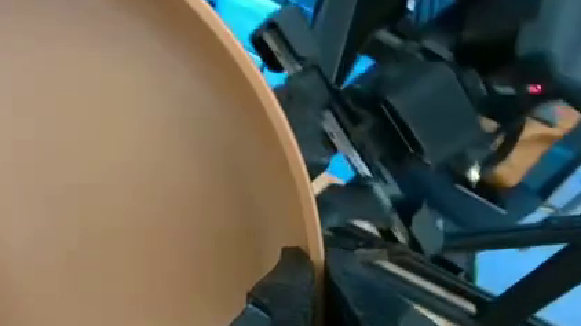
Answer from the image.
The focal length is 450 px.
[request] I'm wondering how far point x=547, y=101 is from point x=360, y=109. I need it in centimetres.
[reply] 9.7
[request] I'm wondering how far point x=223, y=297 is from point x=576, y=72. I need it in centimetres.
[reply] 21.0
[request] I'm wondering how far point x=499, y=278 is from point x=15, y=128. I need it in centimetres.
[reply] 68.6
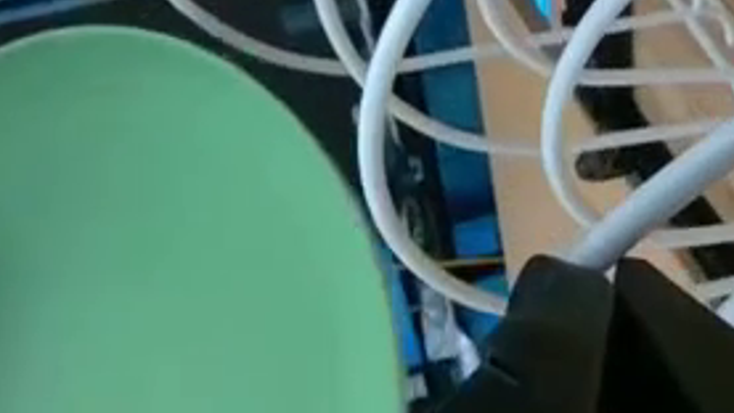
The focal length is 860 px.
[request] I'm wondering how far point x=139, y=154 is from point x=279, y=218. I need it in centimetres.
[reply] 6.5
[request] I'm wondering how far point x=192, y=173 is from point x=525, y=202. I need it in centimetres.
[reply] 81.5
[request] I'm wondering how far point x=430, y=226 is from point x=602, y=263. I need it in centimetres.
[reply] 218.9
